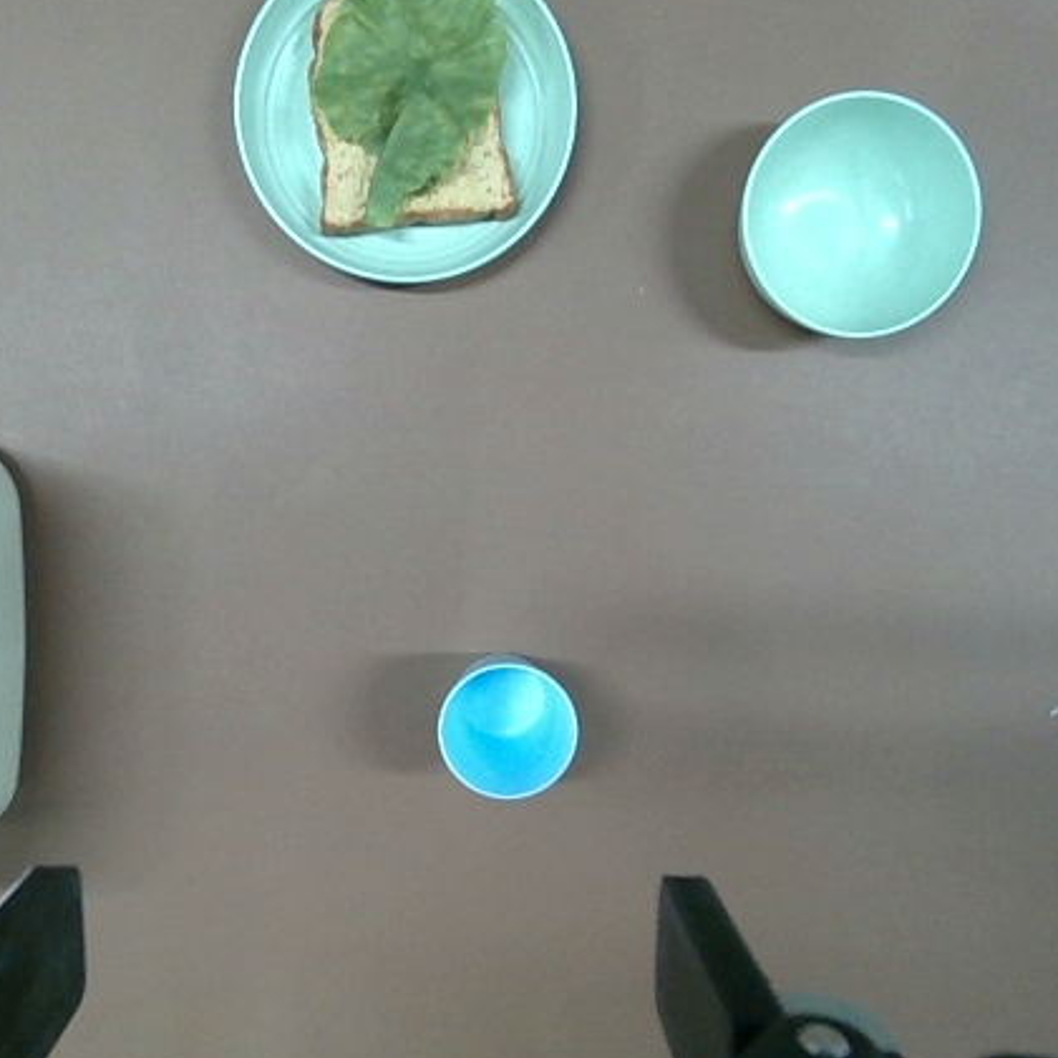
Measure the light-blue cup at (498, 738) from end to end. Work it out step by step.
Real span ≈ 8.3 cm
Edge pixels: (459, 779), (555, 682)
Apparent span = √((555 - 459)² + (779 - 682)²) = 136 px
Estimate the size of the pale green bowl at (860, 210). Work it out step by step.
Real span ≈ 13.6 cm
Edge pixels: (861, 91), (861, 336)
Apparent span = 336 - 91 = 245 px
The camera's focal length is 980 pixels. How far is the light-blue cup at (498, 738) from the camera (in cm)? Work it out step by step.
Distance from the camera = focal length × real span / apparent span = 980 × 8.3 / 136 = 59.8 cm
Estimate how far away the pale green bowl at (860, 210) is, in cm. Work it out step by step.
Distance from the camera = focal length × real span / apparent span = 980 × 13.6 / 245 = 54.4 cm
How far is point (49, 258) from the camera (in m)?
0.59
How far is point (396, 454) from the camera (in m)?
0.61
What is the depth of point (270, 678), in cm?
62.3
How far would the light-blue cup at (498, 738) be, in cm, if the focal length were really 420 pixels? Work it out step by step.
Distance from the camera = focal length × real span / apparent span = 420 × 8.3 / 136 = 25.6 cm
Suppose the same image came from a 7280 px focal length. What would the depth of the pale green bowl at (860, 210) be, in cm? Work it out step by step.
Distance from the camera = focal length × real span / apparent span = 7280 × 13.6 / 245 = 404.1 cm
